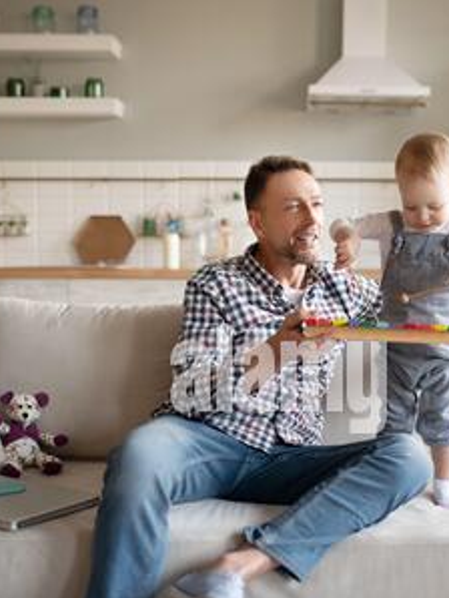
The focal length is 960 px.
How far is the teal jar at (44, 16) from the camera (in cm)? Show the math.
Endpoints: (42, 4), (42, 32)
Actual span ≈ 14.3 cm
Span in the image = 32 − 4 = 28 px
Depth = focal length × actual span / span in the image = 960 × 14.3 / 28 = 490.3 cm
